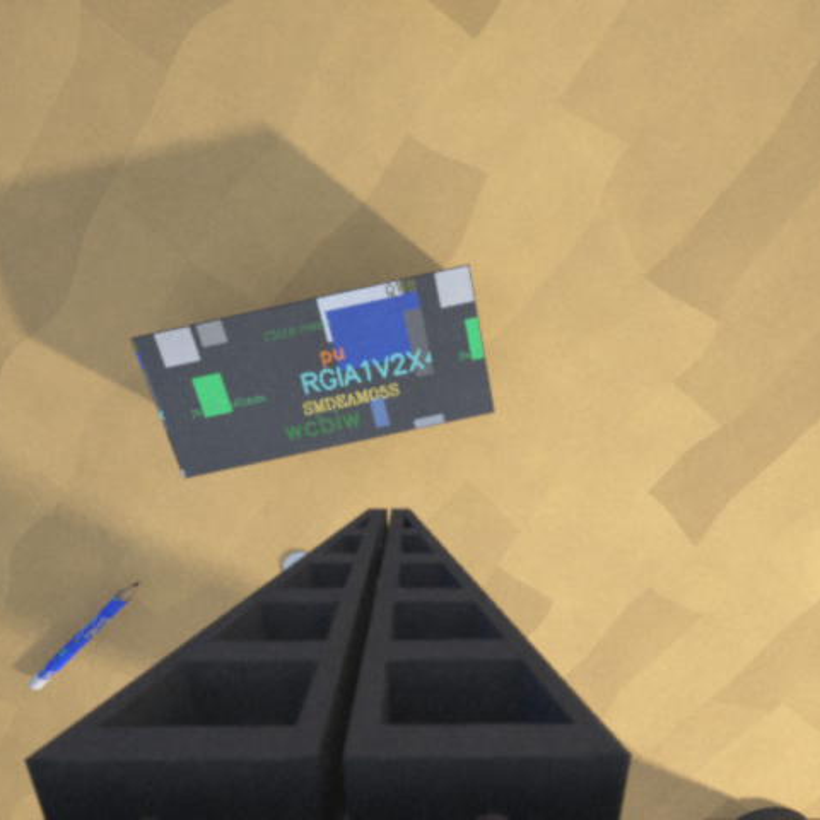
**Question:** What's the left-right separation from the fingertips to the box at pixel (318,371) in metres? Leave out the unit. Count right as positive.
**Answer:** -0.038

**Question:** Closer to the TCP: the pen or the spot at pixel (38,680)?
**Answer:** pen

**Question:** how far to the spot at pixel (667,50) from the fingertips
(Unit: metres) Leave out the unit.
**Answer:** 0.277

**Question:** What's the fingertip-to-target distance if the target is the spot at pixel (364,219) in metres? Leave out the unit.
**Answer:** 0.173

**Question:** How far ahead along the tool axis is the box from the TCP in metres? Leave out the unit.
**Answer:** 0.071

